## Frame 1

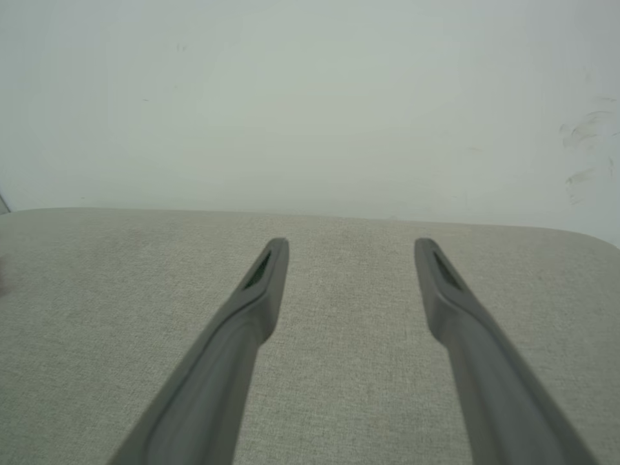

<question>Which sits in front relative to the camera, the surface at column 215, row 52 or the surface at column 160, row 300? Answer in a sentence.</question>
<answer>The nearer one is the surface at column 160, row 300.</answer>
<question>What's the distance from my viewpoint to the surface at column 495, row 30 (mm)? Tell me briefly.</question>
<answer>About 462 millimetres.</answer>
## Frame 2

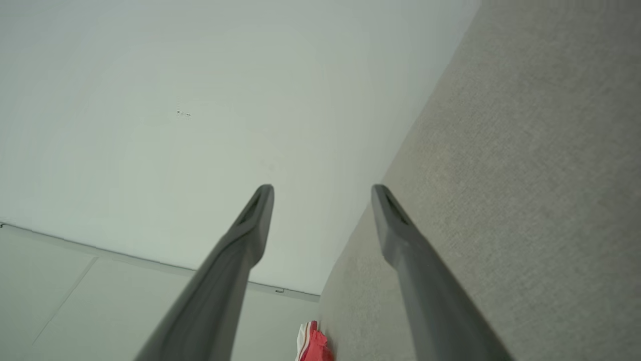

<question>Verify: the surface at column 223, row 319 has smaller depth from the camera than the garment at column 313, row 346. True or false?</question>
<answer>True.</answer>
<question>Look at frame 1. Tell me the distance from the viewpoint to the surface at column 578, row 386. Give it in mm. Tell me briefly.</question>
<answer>Approximately 225 millimetres.</answer>
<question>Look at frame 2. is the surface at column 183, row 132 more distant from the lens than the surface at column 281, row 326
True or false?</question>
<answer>False.</answer>
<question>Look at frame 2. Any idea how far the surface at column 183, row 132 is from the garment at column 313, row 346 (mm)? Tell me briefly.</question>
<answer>Around 636 millimetres.</answer>
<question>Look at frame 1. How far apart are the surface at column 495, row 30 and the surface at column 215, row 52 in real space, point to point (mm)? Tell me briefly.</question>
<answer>~481 millimetres</answer>
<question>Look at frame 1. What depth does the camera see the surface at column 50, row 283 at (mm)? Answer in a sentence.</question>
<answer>It's 394 millimetres away.</answer>
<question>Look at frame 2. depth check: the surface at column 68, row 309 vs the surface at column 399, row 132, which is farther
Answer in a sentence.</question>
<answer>That's the surface at column 68, row 309.</answer>
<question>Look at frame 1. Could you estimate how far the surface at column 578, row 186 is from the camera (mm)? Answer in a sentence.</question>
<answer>I'd say 543 millimetres.</answer>
